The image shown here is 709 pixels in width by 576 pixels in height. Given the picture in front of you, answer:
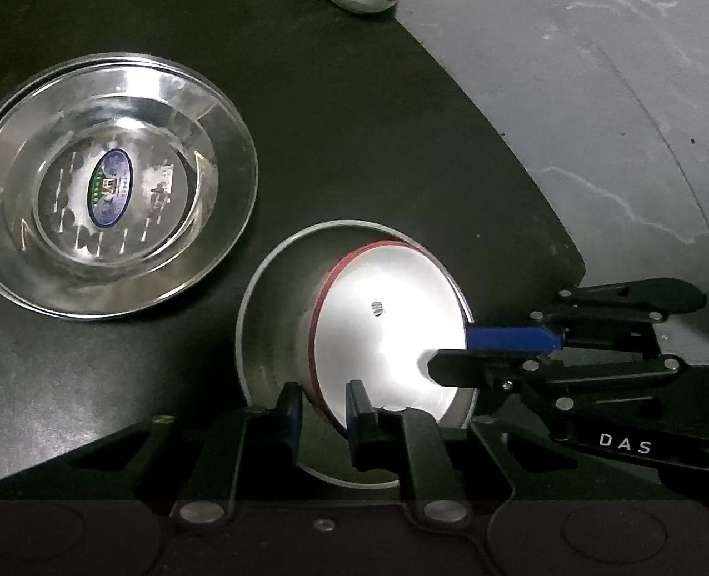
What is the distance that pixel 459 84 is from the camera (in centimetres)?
39.0

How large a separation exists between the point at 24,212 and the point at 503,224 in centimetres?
34.5

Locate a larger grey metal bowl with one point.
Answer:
[275, 310]

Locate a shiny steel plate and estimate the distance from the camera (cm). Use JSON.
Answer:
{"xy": [109, 182], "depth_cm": 18.4}

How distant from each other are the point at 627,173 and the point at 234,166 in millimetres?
335

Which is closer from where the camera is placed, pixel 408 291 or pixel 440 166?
pixel 408 291

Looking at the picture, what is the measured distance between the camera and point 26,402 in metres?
0.138

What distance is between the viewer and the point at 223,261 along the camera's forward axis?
21.0 centimetres

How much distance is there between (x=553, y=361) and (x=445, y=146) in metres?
0.234

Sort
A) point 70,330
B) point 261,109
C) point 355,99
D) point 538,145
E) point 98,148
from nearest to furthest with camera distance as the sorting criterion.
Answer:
1. point 70,330
2. point 98,148
3. point 261,109
4. point 355,99
5. point 538,145

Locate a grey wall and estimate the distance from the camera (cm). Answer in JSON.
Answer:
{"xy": [625, 76], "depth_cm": 26.5}

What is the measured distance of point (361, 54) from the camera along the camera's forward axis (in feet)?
1.095

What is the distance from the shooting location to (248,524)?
5.4 cm

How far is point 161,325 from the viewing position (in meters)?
0.182

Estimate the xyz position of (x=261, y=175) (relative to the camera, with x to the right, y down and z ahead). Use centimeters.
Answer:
(-5.6, -6.9, 24.1)

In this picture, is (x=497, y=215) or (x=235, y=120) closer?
(x=235, y=120)

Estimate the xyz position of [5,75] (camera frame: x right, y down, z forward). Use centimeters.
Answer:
(-22.6, -14.1, 17.2)

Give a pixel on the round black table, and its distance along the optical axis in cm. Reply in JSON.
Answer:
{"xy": [375, 132], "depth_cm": 30.3}

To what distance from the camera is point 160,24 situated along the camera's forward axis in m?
0.242

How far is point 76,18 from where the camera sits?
0.688 feet

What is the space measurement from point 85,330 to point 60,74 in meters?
0.144
